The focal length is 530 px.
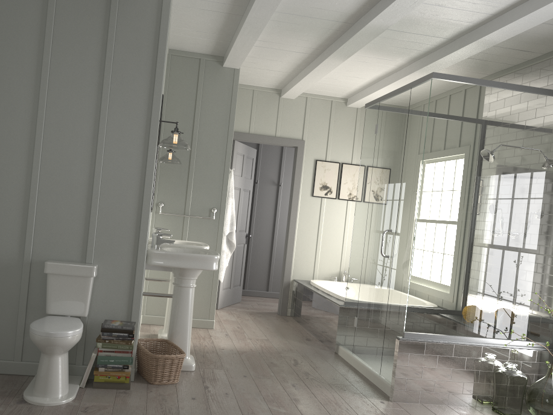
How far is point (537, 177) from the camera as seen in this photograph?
4.13 meters

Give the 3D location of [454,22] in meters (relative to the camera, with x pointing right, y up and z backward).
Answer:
(1.31, 1.36, -4.09)

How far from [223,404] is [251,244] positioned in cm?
458

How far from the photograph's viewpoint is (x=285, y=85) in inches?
253

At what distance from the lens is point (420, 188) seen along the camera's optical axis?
392 cm

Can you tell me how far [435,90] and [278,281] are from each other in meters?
4.64

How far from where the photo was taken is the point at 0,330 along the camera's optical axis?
3.37 metres

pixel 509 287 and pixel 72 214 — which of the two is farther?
pixel 509 287

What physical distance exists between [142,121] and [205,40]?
1.71 meters

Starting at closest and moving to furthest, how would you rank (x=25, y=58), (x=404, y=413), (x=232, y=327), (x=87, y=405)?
1. (x=87, y=405)
2. (x=25, y=58)
3. (x=404, y=413)
4. (x=232, y=327)

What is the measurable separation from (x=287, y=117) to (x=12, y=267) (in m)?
4.06

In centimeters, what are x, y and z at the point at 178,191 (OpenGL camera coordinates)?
(-100, 17, -536)

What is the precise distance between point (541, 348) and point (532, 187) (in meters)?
1.19

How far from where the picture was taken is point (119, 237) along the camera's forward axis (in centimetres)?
354

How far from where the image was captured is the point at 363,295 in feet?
15.4

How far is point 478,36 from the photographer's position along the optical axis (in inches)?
163

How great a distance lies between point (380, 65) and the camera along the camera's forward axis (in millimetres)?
5310

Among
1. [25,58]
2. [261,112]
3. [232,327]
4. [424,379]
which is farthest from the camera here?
[261,112]

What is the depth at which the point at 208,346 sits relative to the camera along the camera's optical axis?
15.5 feet

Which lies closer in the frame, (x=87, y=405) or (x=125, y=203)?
(x=87, y=405)

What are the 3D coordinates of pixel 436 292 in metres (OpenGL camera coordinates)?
(1.15, -0.62, -3.96)

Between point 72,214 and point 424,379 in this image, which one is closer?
point 72,214

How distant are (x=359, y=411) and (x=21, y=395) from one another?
2.15 meters
